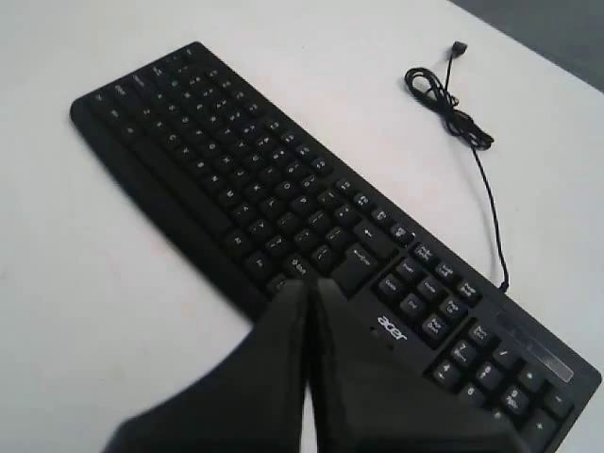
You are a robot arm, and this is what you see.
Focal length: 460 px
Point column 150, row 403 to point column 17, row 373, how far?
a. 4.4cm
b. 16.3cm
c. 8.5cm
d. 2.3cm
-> c.
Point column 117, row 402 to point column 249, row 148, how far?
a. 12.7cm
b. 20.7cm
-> b.
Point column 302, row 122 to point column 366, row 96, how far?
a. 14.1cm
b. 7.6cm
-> b.
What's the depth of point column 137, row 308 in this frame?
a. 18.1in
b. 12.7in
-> b.
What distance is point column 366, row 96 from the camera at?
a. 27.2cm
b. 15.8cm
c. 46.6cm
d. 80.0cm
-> c.
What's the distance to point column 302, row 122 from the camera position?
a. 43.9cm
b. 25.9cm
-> a.
